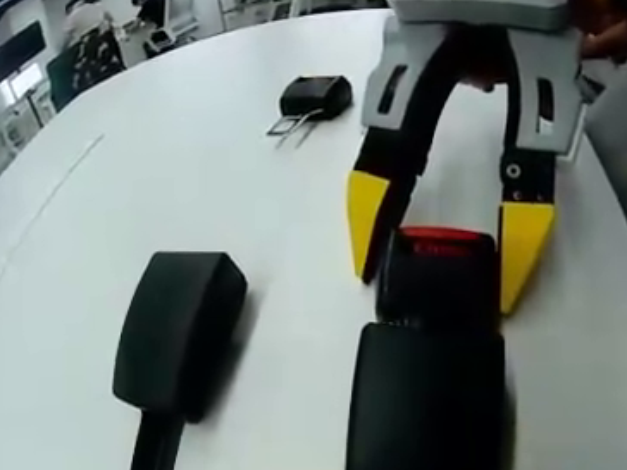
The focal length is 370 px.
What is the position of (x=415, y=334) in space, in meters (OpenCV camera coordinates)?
(0.033, 0.033, 0.113)

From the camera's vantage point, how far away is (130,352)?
0.449 feet

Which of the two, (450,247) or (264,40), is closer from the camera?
(450,247)

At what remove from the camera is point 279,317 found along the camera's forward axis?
0.160 metres

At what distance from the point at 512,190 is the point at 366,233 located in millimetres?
65

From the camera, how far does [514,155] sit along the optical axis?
0.421 ft

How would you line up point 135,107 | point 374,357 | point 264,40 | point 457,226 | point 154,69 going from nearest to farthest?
point 374,357
point 457,226
point 135,107
point 264,40
point 154,69

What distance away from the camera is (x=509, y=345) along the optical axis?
0.415 feet

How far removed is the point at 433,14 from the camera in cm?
13.6

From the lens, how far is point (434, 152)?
0.220 m

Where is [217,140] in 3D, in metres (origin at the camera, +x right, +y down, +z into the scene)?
(-0.080, -0.078, 0.286)

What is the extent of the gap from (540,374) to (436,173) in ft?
0.426

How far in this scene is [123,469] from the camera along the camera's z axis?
4.95 inches

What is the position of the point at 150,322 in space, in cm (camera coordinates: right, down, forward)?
(-7.0, 3.3, 14.0)

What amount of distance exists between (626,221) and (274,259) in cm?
20.2

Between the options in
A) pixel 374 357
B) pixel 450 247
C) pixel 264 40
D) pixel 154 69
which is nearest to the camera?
pixel 374 357

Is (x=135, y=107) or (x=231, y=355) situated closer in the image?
(x=231, y=355)

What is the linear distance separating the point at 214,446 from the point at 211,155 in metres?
0.206

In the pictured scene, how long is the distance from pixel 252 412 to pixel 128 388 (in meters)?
0.056

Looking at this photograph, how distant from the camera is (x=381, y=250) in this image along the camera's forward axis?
164 mm

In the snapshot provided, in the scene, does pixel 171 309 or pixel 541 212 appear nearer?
pixel 541 212

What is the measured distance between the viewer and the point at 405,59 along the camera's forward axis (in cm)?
15.3
